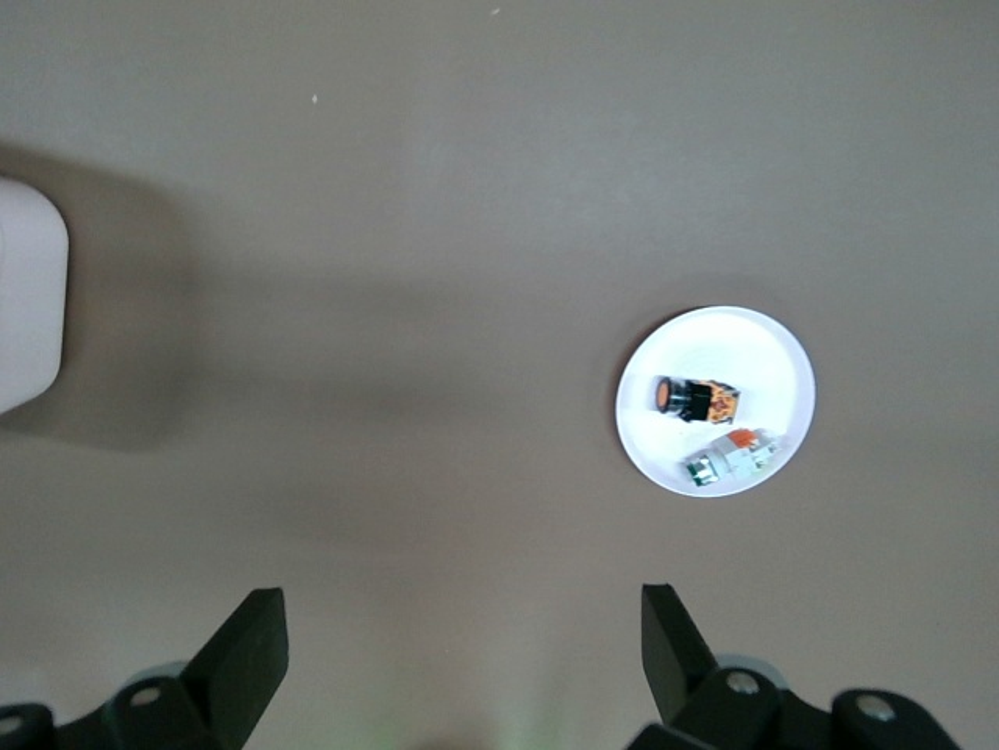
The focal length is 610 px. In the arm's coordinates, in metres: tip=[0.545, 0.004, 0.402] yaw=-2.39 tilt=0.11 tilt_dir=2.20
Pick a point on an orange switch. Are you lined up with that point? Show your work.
Orange switch: pixel (698, 400)
Where the gripper would land: (493, 342)
Gap right in the image ≈ 0.185 m
Gap up in the image ≈ -0.050 m
Image right, in the arm's axes = (cos(yaw), sin(yaw)) = (cos(-2.39), sin(-2.39)) = (-0.731, -0.683)
Image up, in the arm's axes = (-sin(yaw), cos(yaw)) = (0.683, -0.731)
Move = gap right × image right + gap up × image up = 0.185 × (-0.731, -0.683) + (-0.050) × (0.683, -0.731) = (-0.169, -0.090) m
Goal = tip + move = (0.545, 0.004) + (-0.169, -0.090) = (0.376, -0.086) m
Distance to move = √((-0.169)² + (-0.090)²) = 0.191 m
Lined up (within 0.02 m)? 0.191 ≥ 0.02, so no
